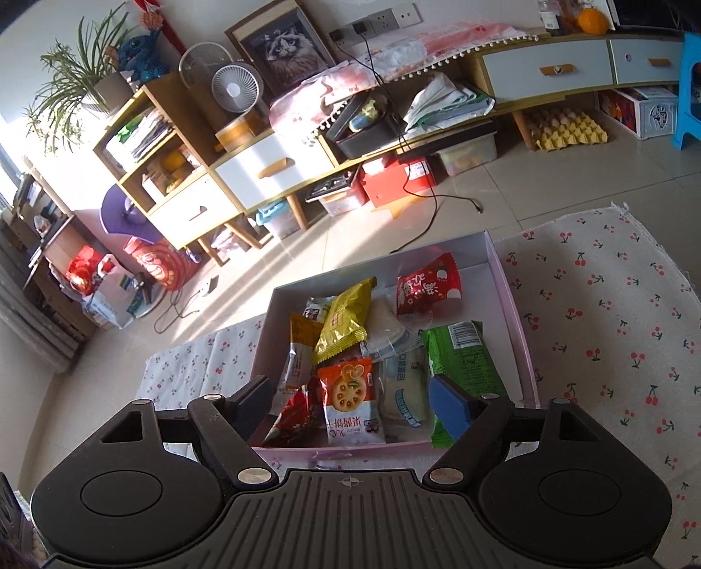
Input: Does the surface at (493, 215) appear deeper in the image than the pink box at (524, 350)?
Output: Yes.
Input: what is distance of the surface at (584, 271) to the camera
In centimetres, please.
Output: 26.2 cm.
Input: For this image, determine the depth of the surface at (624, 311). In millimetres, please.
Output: 215 mm.
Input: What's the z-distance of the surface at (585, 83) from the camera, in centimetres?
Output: 64.5 cm.
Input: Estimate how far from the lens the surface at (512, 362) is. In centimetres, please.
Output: 25.0 cm.
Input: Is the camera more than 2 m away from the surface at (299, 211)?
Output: No.
